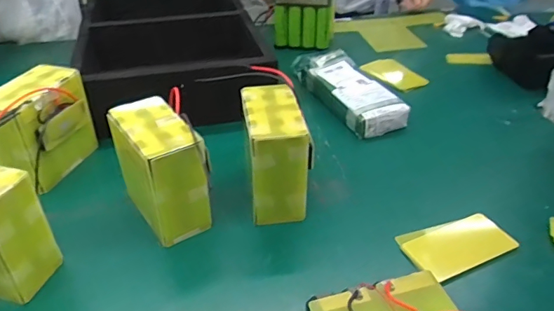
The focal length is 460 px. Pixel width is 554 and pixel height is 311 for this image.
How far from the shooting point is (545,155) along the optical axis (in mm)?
924

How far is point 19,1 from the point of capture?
1.126 m

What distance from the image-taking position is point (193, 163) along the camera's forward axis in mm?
550

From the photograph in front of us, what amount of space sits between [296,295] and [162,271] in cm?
17.6

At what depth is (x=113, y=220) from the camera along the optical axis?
0.662m

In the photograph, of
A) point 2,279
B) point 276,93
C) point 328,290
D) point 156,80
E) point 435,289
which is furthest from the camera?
point 156,80

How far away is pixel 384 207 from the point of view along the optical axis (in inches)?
28.06

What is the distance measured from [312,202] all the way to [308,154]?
0.107 m

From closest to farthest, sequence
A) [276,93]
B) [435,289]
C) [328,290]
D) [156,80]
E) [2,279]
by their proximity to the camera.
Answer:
[435,289], [2,279], [328,290], [276,93], [156,80]

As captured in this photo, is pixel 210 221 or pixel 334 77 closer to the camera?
pixel 210 221

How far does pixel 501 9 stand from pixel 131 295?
1.452 m

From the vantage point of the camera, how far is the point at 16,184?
49.0cm

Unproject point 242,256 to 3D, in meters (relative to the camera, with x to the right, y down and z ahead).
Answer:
(-0.046, 0.137, 0.622)

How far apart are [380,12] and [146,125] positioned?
110.9 cm

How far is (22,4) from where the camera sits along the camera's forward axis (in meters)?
1.127

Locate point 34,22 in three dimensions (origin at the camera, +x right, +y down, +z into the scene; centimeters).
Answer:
(-61.1, -33.7, 115.6)

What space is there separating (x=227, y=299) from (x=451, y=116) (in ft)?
2.147

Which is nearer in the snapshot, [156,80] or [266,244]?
[266,244]

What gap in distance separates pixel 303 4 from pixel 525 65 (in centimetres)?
48.7

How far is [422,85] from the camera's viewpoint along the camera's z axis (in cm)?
101.8

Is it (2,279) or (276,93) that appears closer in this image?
(2,279)

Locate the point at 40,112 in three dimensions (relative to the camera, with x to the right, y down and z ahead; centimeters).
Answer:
(-33.7, -6.1, 65.2)

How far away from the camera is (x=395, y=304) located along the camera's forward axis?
43.8 centimetres
